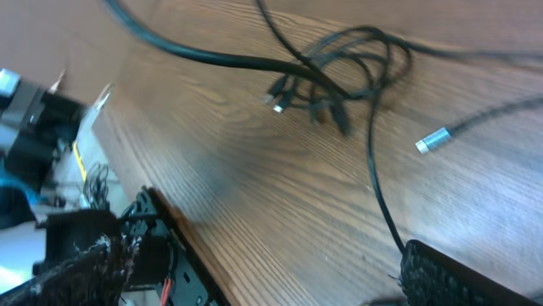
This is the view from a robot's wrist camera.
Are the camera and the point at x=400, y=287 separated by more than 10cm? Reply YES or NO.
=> YES
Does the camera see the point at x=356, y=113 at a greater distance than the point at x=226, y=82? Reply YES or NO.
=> NO
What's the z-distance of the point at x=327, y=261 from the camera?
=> 28cm
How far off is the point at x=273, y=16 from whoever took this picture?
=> 44cm
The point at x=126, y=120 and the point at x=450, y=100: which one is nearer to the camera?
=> The point at x=450, y=100
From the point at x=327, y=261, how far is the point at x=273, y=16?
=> 37cm
